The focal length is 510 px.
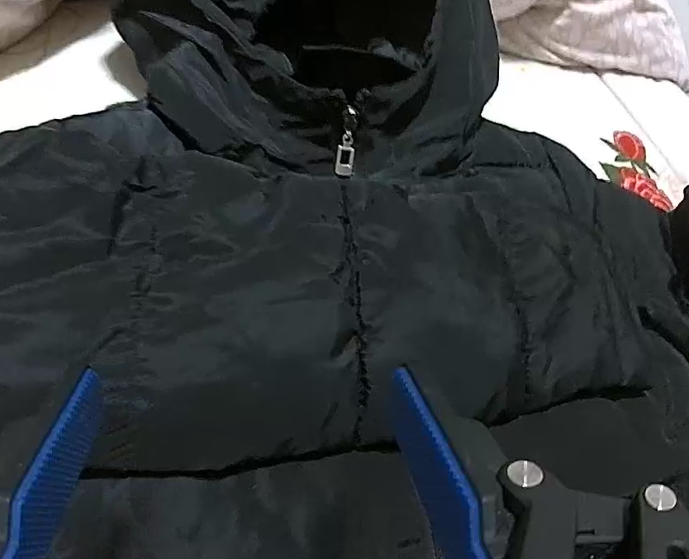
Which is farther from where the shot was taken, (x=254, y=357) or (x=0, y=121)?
(x=0, y=121)

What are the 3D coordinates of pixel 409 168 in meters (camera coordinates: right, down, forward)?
(0.042, -0.069, 0.317)

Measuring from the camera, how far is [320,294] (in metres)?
0.219

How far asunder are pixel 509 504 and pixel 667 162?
22.42 inches

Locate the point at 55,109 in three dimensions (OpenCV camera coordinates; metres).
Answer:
(-0.208, -0.124, 0.313)

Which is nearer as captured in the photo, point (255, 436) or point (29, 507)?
point (29, 507)

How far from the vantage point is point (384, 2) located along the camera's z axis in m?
0.355

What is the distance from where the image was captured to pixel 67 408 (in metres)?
0.089

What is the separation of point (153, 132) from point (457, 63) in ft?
0.680

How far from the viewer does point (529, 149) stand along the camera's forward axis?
36.6 cm

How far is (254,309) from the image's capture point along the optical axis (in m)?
0.205

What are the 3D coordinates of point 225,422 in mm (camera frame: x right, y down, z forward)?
(-43, 55, 183)

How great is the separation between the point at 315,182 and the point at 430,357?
104 millimetres

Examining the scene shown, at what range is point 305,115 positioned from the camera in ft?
0.972

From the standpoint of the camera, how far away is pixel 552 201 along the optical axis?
339 mm

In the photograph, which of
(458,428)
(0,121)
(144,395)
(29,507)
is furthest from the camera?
(0,121)

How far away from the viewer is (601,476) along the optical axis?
0.772 feet

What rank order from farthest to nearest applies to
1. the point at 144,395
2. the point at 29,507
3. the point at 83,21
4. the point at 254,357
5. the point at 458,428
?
the point at 83,21 → the point at 254,357 → the point at 144,395 → the point at 458,428 → the point at 29,507

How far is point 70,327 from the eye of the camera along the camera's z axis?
0.178m

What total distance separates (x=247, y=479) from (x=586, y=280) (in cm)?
22.1

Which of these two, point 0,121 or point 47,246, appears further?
point 0,121

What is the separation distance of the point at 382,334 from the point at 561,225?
17.0cm
